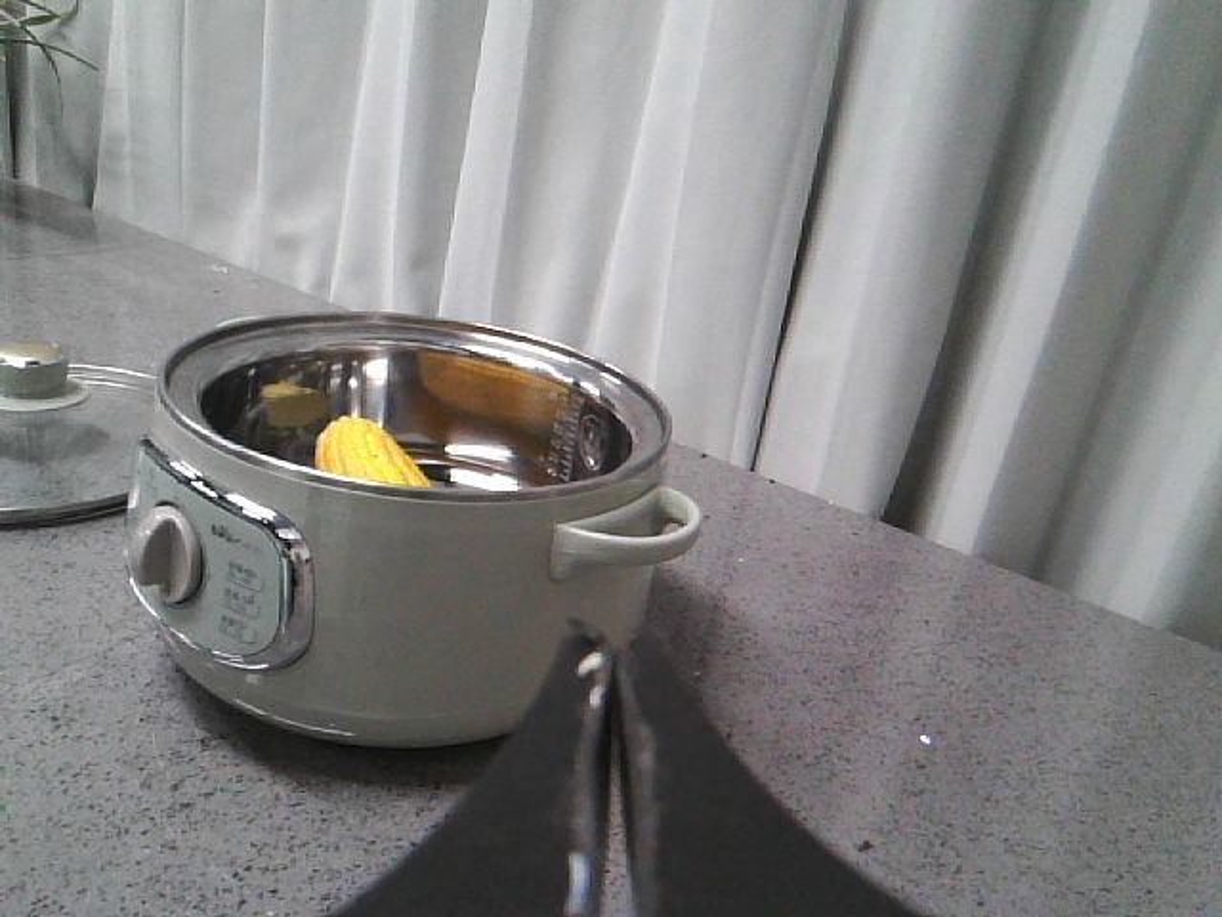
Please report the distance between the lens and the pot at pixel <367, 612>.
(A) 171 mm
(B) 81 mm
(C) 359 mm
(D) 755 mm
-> C
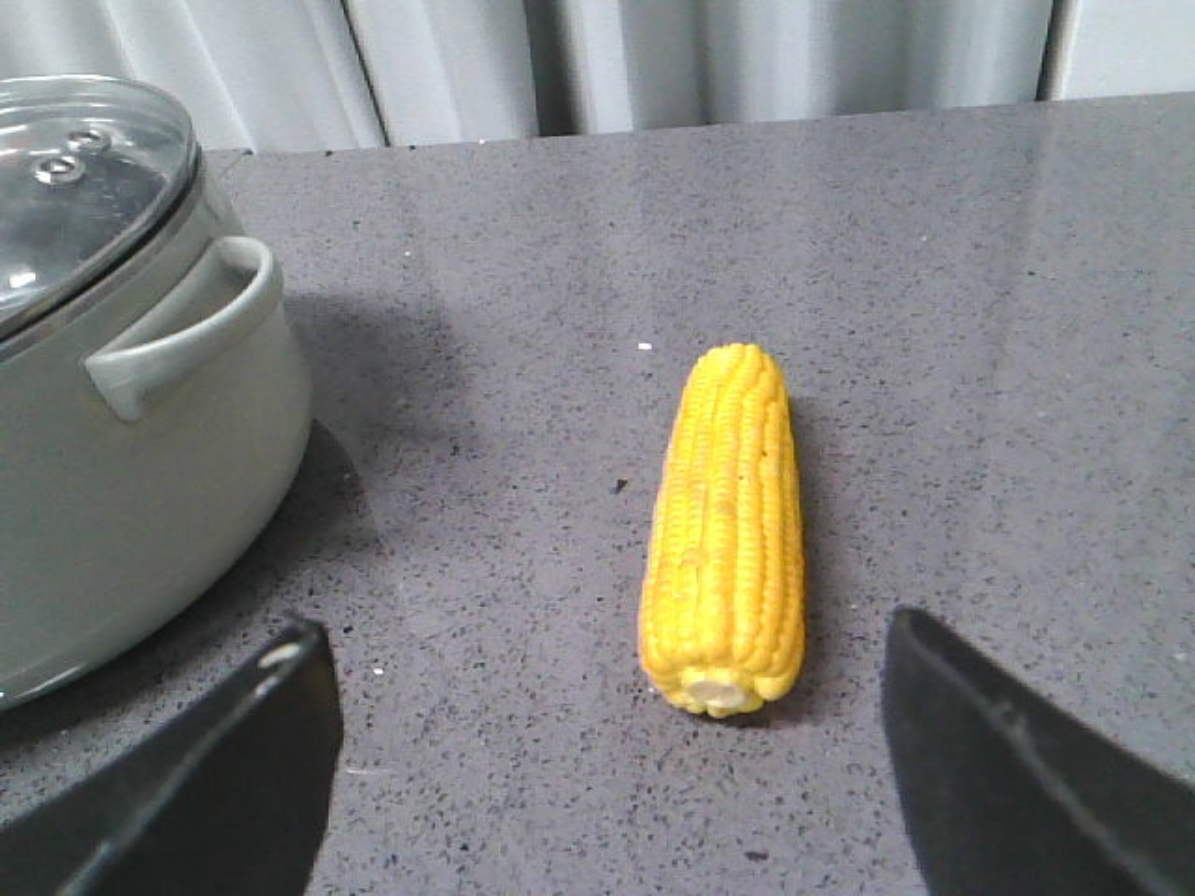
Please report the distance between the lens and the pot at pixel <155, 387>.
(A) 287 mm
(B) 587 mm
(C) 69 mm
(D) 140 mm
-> A
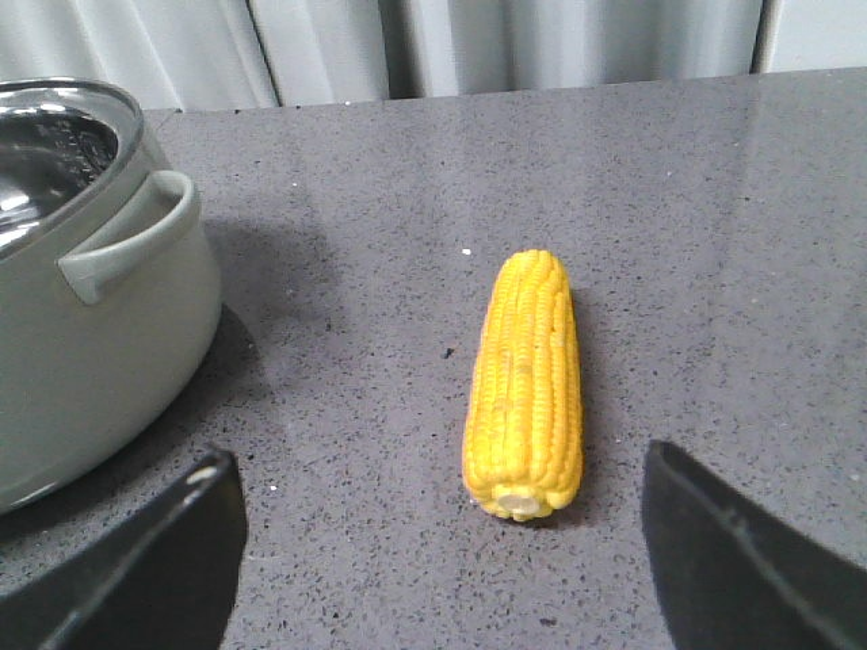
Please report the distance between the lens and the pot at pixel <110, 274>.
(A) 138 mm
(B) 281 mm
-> B
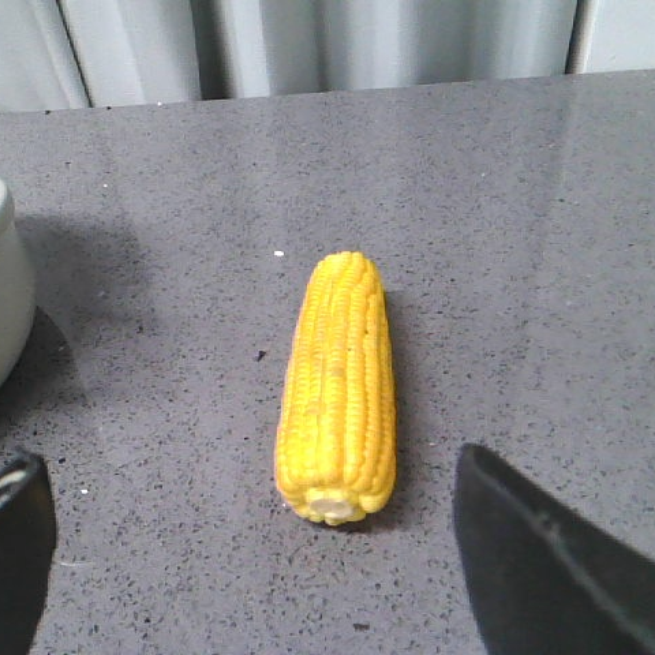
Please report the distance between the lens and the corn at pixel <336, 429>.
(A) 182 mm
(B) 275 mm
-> B
